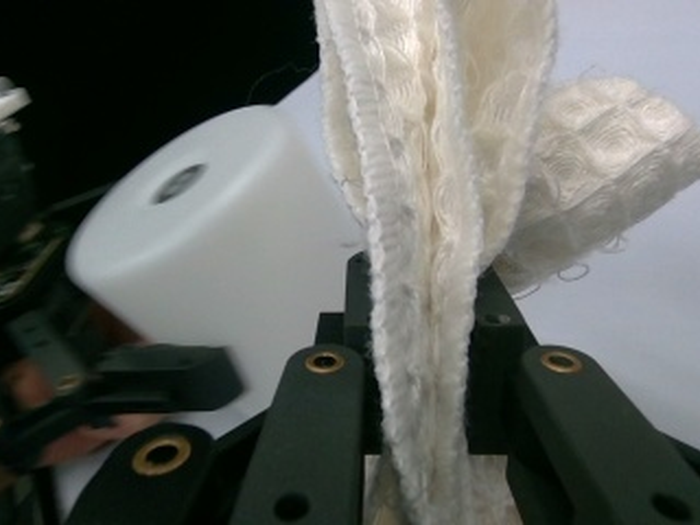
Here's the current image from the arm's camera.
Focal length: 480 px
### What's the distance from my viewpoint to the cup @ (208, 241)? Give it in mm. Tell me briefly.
137 millimetres, roughly.

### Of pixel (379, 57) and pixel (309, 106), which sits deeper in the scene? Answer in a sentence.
Pixel (309, 106) sits farther back.

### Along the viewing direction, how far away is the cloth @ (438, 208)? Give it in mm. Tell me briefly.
Maybe 80 millimetres.

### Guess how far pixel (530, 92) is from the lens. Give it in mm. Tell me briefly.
Maybe 84 millimetres.

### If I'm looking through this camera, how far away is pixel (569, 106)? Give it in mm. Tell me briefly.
Estimated at 100 millimetres.

